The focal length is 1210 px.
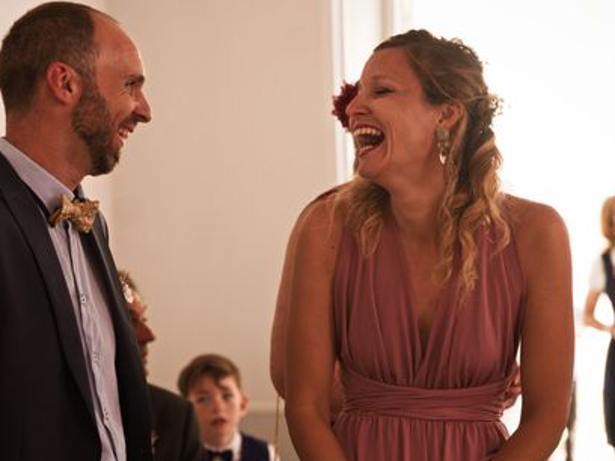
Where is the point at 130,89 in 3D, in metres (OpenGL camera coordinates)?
(-0.32, 0.26, -2.19)

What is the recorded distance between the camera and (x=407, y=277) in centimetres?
222

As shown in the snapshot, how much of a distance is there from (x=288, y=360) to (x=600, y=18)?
838 centimetres

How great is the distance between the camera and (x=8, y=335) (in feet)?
6.26

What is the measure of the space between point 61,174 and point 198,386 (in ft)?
6.60

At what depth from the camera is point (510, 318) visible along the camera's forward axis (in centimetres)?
217

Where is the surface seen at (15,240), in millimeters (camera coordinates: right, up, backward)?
(-476, -16, -1962)

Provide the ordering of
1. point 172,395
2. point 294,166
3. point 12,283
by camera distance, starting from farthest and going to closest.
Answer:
point 294,166, point 172,395, point 12,283

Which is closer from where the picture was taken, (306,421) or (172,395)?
(306,421)

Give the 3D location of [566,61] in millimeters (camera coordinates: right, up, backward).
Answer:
(2174, 1425, -10253)

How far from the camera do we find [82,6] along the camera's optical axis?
2.15 m

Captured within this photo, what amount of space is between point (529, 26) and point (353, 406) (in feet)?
28.0

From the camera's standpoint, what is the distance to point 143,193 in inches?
188

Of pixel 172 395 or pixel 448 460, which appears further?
pixel 172 395

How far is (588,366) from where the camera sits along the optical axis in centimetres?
1030

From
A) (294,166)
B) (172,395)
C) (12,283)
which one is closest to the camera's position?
(12,283)

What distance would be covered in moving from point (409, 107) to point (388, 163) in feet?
0.36

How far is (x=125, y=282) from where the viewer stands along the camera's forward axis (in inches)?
125

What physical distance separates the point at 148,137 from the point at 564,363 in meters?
2.91

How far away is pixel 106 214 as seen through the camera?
15.3 ft

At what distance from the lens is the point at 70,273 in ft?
6.84

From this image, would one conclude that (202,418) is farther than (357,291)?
Yes

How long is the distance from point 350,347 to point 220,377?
1.87m
